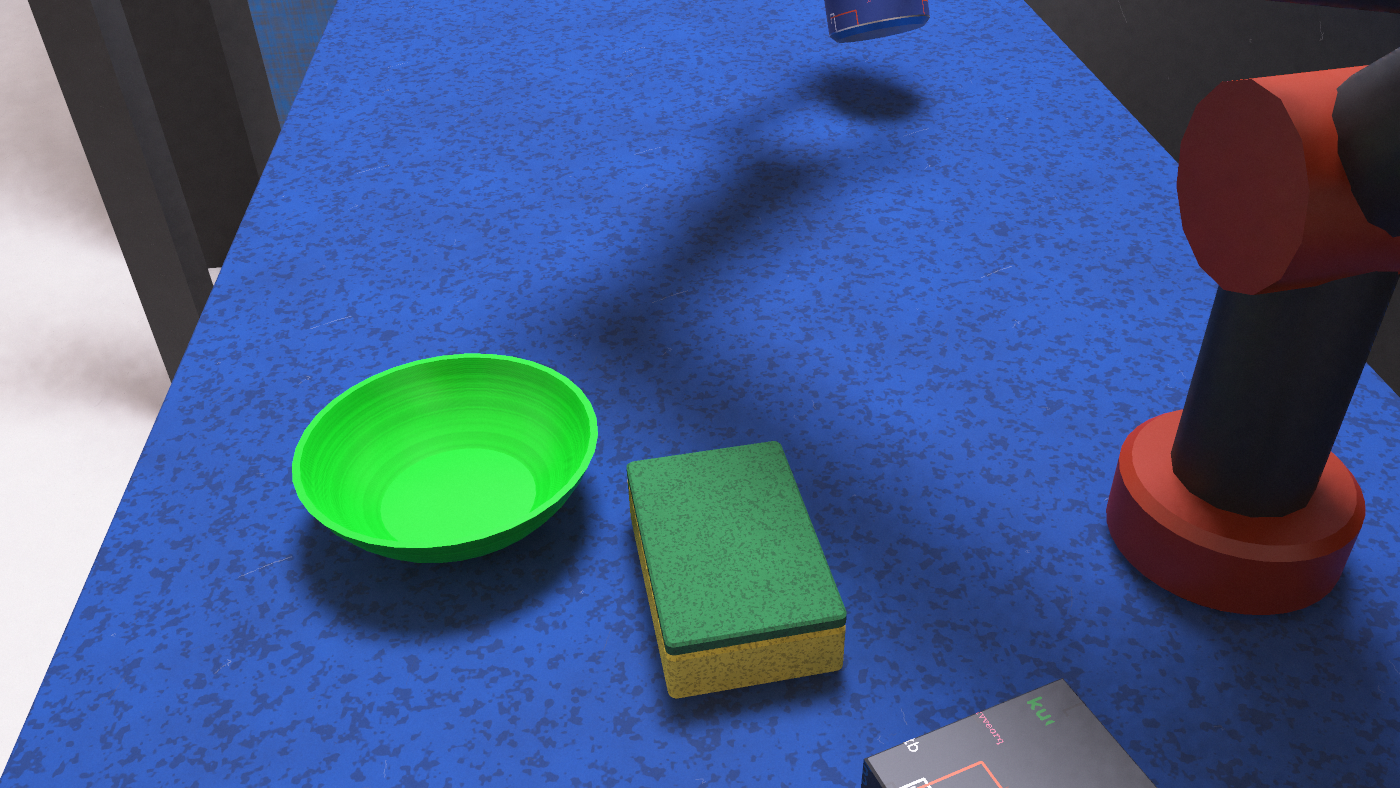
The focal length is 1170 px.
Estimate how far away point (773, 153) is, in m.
0.738
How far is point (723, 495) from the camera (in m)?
0.443
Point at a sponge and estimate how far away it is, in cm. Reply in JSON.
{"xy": [733, 570], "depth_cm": 41.2}
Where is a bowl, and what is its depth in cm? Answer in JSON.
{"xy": [446, 456], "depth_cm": 50.5}
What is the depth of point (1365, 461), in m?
0.493
